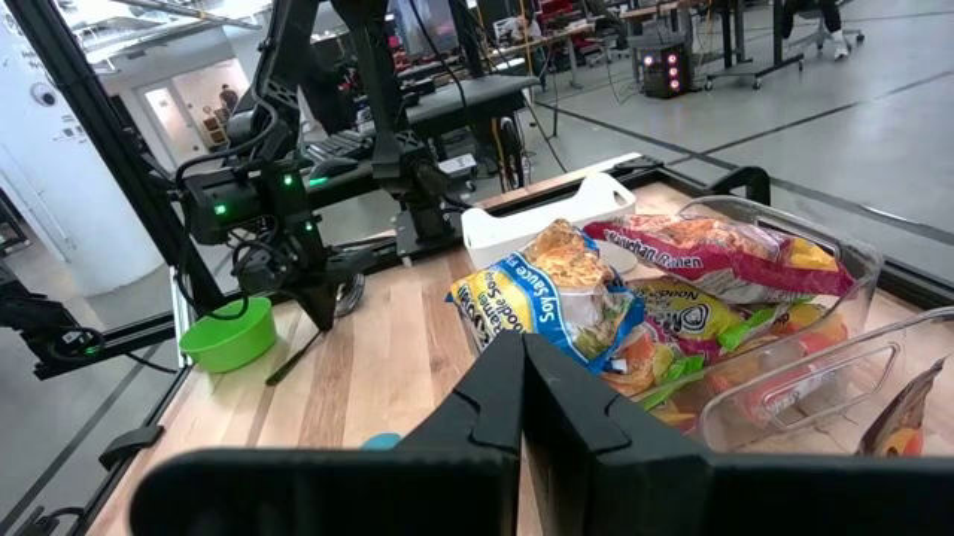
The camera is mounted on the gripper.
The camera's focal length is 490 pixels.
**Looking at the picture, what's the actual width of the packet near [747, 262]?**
1.8 inches

